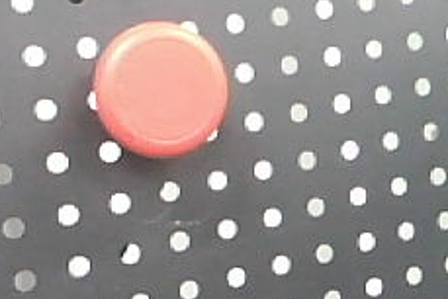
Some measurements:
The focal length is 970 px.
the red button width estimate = 0.04 metres.
